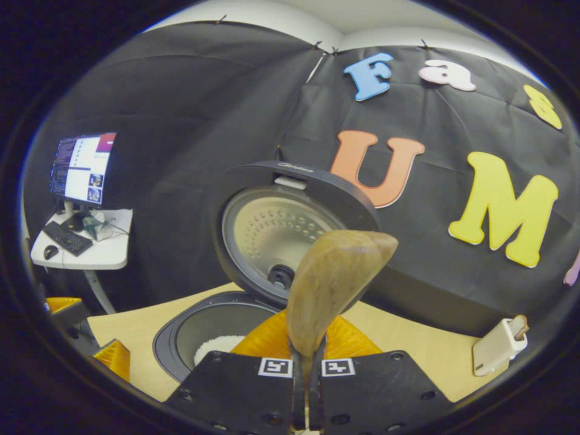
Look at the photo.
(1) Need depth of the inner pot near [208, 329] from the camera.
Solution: Somewhere near 25.3 centimeters.
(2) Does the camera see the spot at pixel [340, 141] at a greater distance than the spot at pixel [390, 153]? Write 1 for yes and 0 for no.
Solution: 1
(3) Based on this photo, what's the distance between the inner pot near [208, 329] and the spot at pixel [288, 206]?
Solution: ~25.5 centimeters
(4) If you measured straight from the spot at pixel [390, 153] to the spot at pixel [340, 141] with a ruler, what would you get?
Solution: 24.0 centimeters or so.
